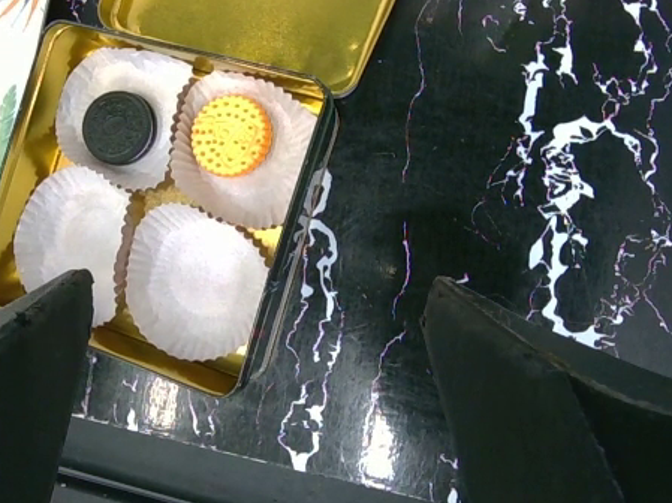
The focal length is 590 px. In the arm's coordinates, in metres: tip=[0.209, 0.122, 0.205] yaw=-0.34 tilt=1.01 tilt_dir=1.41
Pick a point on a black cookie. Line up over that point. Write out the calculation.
Black cookie: pixel (118, 127)
Where the gripper would land: (345, 283)
Gap right in the image ≈ -0.131 m
Gap up in the image ≈ 0.094 m
Image right, in the arm's axes = (cos(yaw), sin(yaw)) = (cos(-0.34), sin(-0.34)) = (0.943, -0.333)
Image up, in the arm's axes = (-sin(yaw), cos(yaw)) = (0.333, 0.943)
Move = gap right * image right + gap up * image up = -0.131 * (0.943, -0.333) + 0.094 * (0.333, 0.943) = (-0.092, 0.132) m
New position = tip + move = (0.209, 0.122) + (-0.092, 0.132) = (0.117, 0.254) m
Distance to move = sqrt((-0.092)^2 + 0.132^2) = 0.161 m
Already lined up (within 0.02 m)? 0.161 >= 0.02, so no
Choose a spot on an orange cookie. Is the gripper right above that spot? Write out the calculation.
Orange cookie: pixel (231, 135)
Where the gripper would land: (345, 283)
Gap right in the image ≈ -0.061 m
Gap up in the image ≈ 0.085 m
Image right, in the arm's axes = (cos(yaw), sin(yaw)) = (cos(-0.34), sin(-0.34)) = (0.943, -0.333)
Image up, in the arm's axes = (-sin(yaw), cos(yaw)) = (0.333, 0.943)
Move = gap right * image right + gap up * image up = -0.061 * (0.943, -0.333) + 0.085 * (0.333, 0.943) = (-0.029, 0.100) m
New position = tip + move = (0.209, 0.122) + (-0.029, 0.100) = (0.180, 0.222) m
Distance to move = sqrt((-0.029)^2 + 0.100^2) = 0.104 m
Lined up (within 0.02 m)? 0.104 >= 0.02, so no
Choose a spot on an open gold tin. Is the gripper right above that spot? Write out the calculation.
Open gold tin: pixel (6, 252)
Where the gripper would land: (345, 283)
Gap right in the image ≈ -0.199 m
Gap up in the image ≈ 0.020 m
Image right, in the arm's axes = (cos(yaw), sin(yaw)) = (cos(-0.34), sin(-0.34)) = (0.943, -0.333)
Image up, in the arm's axes = (-sin(yaw), cos(yaw)) = (0.333, 0.943)
Move = gap right * image right + gap up * image up = -0.199 * (0.943, -0.333) + 0.020 * (0.333, 0.943) = (-0.181, 0.085) m
New position = tip + move = (0.209, 0.122) + (-0.181, 0.085) = (0.028, 0.207) m
Distance to move = sqrt((-0.181)^2 + 0.085^2) = 0.200 m
Lined up (within 0.02 m)? 0.200 >= 0.02, so no
